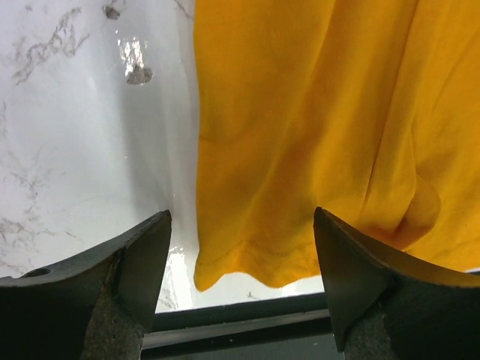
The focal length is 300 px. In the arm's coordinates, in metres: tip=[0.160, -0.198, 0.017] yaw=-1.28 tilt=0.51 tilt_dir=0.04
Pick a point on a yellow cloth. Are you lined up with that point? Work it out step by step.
Yellow cloth: pixel (340, 104)
Where the gripper would land: (240, 217)
Error right in the image ≈ 0.045 m
Error up in the image ≈ 0.055 m
Image right, in the arm's axes = (cos(yaw), sin(yaw)) = (cos(-1.28), sin(-1.28)) = (0.287, -0.958)
Image up, in the arm's axes = (-sin(yaw), cos(yaw)) = (0.958, 0.287)
Move = error right × image right + error up × image up = 0.045 × (0.287, -0.958) + 0.055 × (0.958, 0.287) = (0.066, -0.027) m
Goal = tip + move = (0.160, -0.198) + (0.066, -0.027) = (0.226, -0.225) m
Distance to move = √(0.066² + (-0.027)²) = 0.071 m
Lined up (within 0.02 m)? 0.071 ≥ 0.02, so no
